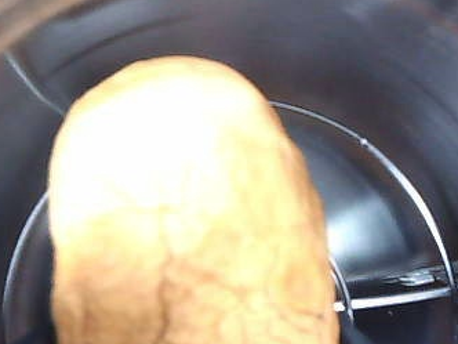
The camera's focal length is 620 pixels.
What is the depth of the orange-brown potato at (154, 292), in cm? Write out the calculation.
Physical size ~ 4.6 cm
Endpoints: (51, 296), (333, 286)
Apparent size = sqrt((333 - 51)**2 + (296 - 286)**2) = 282 px
Distance = focal length * physical size / apparent size = 620 * 4.6 / 282 = 10.1 cm
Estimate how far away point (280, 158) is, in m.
0.101
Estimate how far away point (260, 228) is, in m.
0.097
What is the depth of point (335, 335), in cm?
9.8
